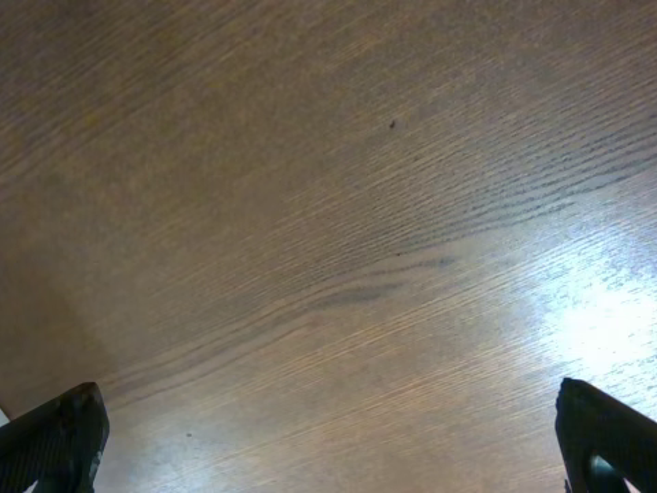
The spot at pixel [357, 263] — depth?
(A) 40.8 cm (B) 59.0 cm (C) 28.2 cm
C
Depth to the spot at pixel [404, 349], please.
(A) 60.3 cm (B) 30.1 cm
B
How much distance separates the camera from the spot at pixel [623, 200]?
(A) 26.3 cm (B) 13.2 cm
A
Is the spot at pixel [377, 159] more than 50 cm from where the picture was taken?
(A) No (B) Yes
A
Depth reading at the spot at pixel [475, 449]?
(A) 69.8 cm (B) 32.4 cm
B
